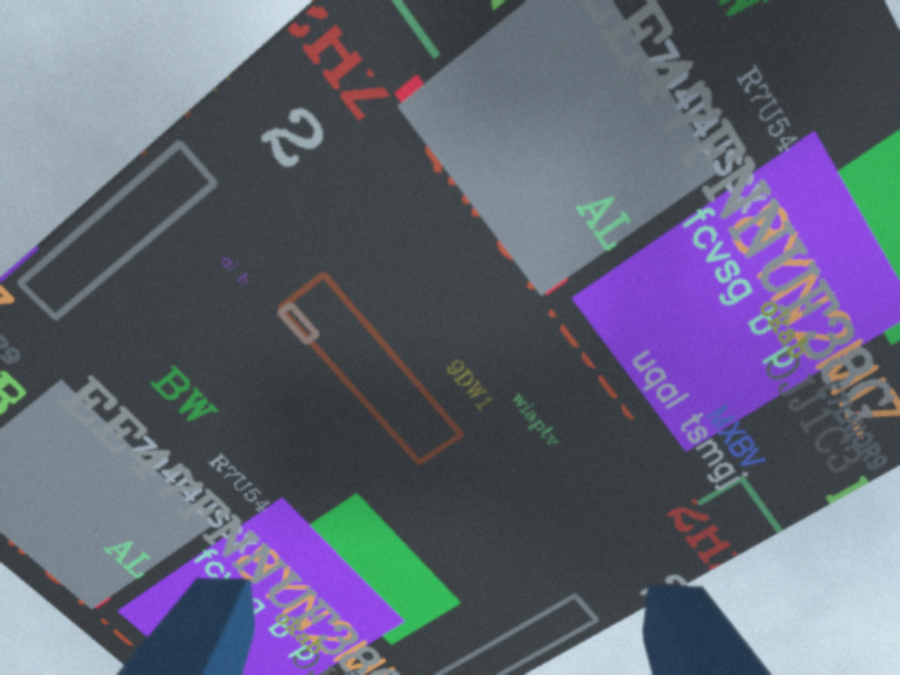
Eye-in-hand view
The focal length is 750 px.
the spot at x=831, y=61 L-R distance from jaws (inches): right by 2.9
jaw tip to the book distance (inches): 2.8
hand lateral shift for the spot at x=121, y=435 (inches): left by 3.1
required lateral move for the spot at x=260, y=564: left
